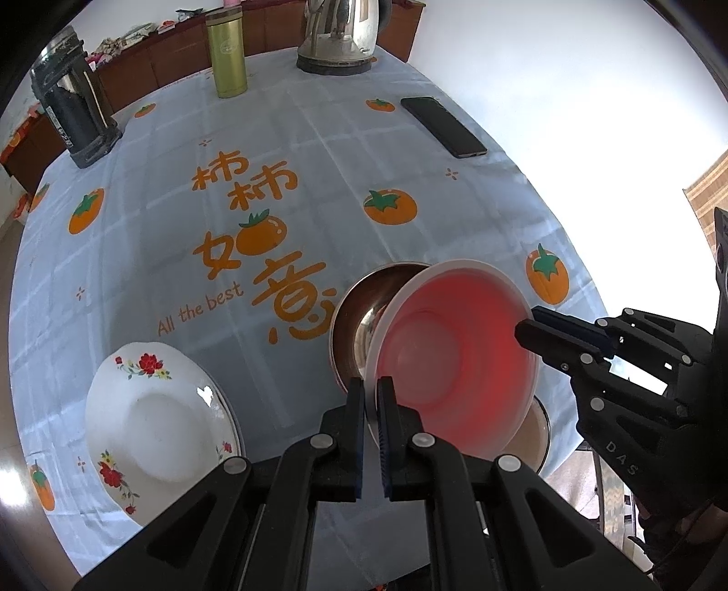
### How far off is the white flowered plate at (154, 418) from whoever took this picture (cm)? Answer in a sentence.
From the lens, the white flowered plate at (154, 418) is about 19 cm away.

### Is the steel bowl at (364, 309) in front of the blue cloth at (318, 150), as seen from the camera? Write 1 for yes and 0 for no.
1

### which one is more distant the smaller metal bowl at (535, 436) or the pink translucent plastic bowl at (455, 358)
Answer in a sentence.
Between the smaller metal bowl at (535, 436) and the pink translucent plastic bowl at (455, 358), the one lying at greater depth is the smaller metal bowl.

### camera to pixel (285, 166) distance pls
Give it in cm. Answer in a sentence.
In this image, the depth of pixel (285, 166) is roughly 30 cm.

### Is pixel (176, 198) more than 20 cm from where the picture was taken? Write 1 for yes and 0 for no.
1

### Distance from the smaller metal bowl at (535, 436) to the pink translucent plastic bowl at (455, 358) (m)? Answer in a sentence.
distance from the pink translucent plastic bowl at (455, 358) to the smaller metal bowl at (535, 436) is roughly 0.13 m

